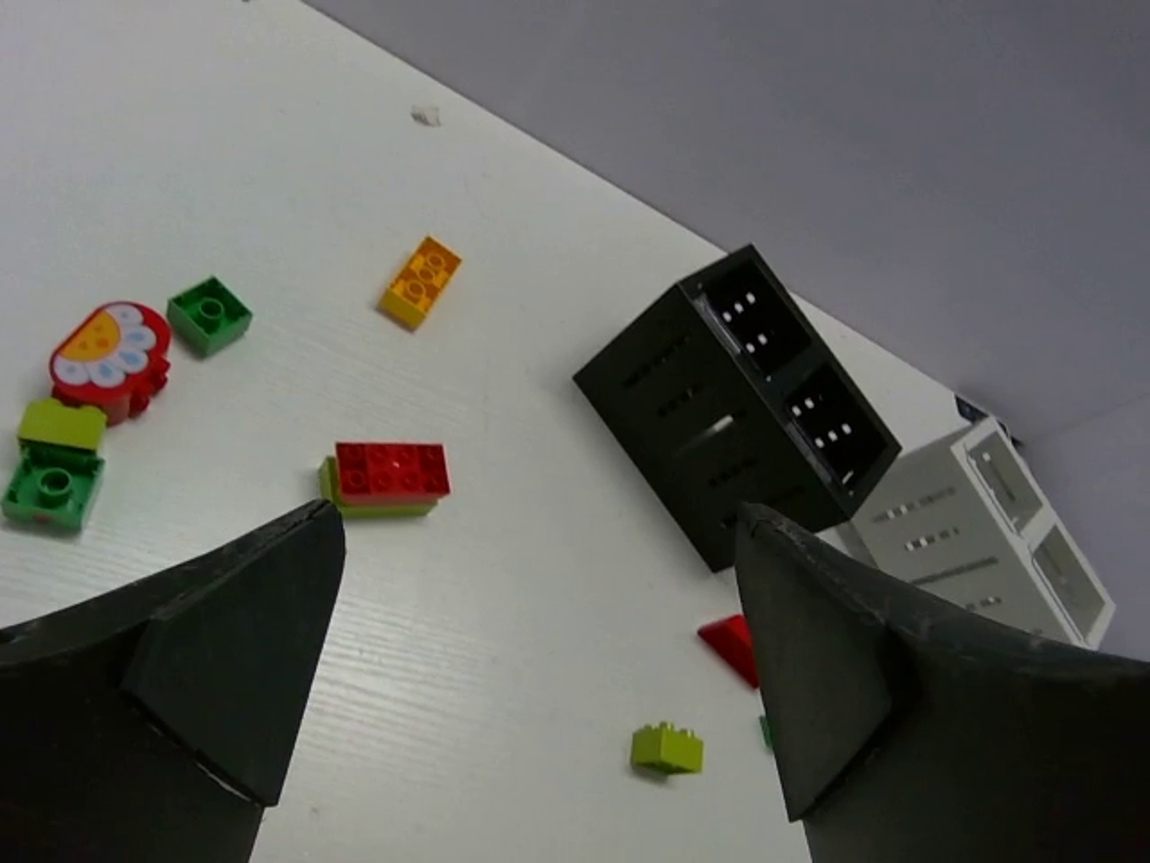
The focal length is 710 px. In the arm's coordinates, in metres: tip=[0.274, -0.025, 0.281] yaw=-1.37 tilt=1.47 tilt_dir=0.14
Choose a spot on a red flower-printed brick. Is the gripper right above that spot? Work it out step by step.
Red flower-printed brick: pixel (114, 356)
Going straight down, the gripper lands at: (260, 721)
Offset right in the image: about -0.113 m
Offset up in the image: about 0.155 m
Image right, in the arm's axes = (cos(yaw), sin(yaw)) = (cos(-1.37), sin(-1.37)) = (0.199, -0.980)
Image up, in the arm's axes = (-sin(yaw), cos(yaw)) = (0.980, 0.199)
Move = offset right * image right + offset up * image up = -0.113 * (0.199, -0.980) + 0.155 * (0.980, 0.199) = (0.129, 0.142) m
Target = tip + move = (0.274, -0.025) + (0.129, 0.142) = (0.403, 0.117) m
Distance to move = sqrt(0.129^2 + 0.142^2) = 0.192 m
Lined up (within 0.02 m)? 0.192 >= 0.02, so no
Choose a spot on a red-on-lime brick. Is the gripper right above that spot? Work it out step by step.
Red-on-lime brick: pixel (387, 475)
Going straight down, the gripper lands at: (260, 721)
Offset right in the image: about 0.031 m
Offset up in the image: about 0.125 m
Image right, in the arm's axes = (cos(yaw), sin(yaw)) = (cos(-1.37), sin(-1.37)) = (0.199, -0.980)
Image up, in the arm's axes = (-sin(yaw), cos(yaw)) = (0.980, 0.199)
Move = offset right * image right + offset up * image up = 0.031 * (0.199, -0.980) + 0.125 * (0.980, 0.199) = (0.129, -0.006) m
Target = tip + move = (0.274, -0.025) + (0.129, -0.006) = (0.403, -0.031) m
Distance to move = sqrt(0.129^2 + (-0.006)^2) = 0.129 m
Lined up (within 0.02 m)? 0.129 >= 0.02, so no
